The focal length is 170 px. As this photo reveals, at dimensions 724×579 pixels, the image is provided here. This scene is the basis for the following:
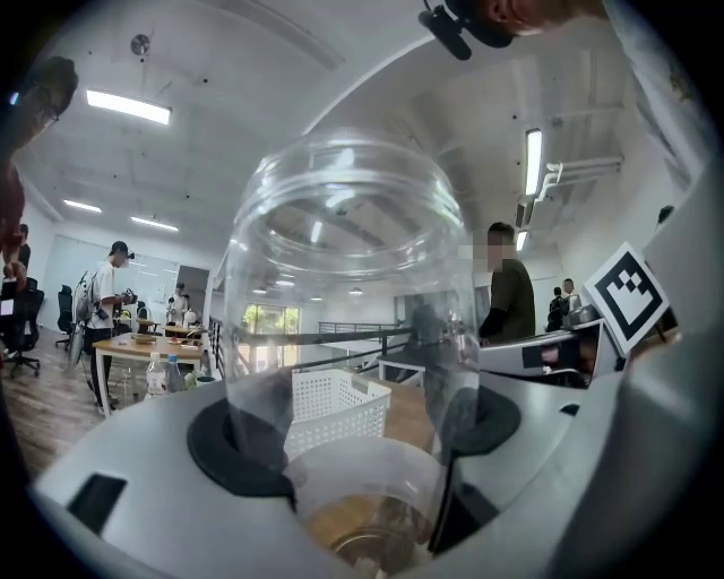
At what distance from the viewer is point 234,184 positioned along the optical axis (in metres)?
2.592

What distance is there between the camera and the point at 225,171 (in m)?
2.234

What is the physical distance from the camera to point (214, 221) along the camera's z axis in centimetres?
344.2

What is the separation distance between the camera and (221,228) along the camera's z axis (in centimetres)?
391.0

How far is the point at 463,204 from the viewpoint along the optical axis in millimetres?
2911

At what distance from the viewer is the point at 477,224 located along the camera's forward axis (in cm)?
352.5

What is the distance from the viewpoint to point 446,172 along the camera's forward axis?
2.224 metres

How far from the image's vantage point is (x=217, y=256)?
3.964m

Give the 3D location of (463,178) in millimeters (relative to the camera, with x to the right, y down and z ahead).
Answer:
(1690, -1788, 2285)

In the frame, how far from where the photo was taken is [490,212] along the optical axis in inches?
119.08

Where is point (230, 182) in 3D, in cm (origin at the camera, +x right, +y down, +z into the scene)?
(-250.2, -200.0, 250.7)
